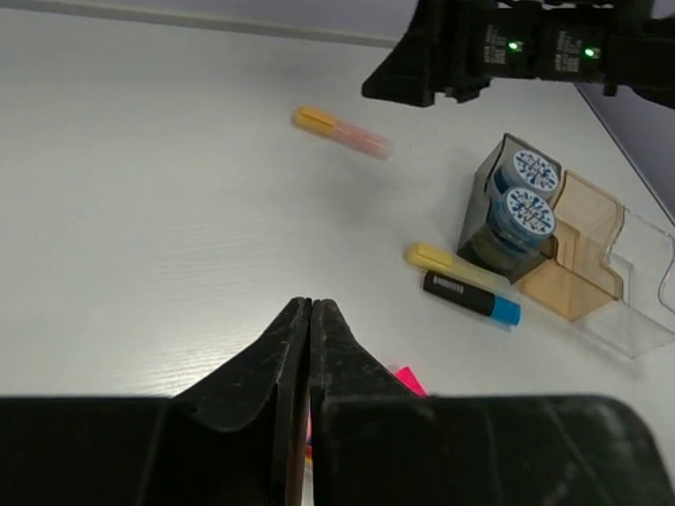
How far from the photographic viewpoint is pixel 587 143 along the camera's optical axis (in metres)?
0.804

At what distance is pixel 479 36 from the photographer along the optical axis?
417 millimetres

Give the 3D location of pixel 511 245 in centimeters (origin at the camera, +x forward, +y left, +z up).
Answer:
(53.5, -17.4, 0.8)

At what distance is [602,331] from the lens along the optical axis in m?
0.573

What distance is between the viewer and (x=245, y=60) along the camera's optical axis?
0.612 m

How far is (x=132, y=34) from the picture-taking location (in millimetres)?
567

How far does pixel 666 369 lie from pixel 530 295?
18.5 cm

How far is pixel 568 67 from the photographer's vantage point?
392 millimetres

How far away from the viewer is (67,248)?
0.414 m

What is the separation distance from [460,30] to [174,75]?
304 millimetres

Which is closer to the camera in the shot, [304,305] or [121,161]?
[304,305]

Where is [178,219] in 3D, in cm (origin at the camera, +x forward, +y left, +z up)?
(46.6, 13.9, 2.9)

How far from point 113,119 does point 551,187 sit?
0.454 meters

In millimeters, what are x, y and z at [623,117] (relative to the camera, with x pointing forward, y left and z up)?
(883, -477, 226)

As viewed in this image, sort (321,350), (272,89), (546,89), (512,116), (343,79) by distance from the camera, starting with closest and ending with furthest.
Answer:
(321,350)
(272,89)
(343,79)
(512,116)
(546,89)

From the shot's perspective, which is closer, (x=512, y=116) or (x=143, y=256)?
(x=143, y=256)

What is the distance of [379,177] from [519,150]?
0.168 metres

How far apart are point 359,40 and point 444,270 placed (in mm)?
373

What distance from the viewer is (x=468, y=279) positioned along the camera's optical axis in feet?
1.791

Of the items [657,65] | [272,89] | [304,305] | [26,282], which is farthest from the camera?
[272,89]

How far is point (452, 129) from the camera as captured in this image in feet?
2.268

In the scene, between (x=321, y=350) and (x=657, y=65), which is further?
(x=657, y=65)

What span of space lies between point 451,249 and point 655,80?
26.2 centimetres
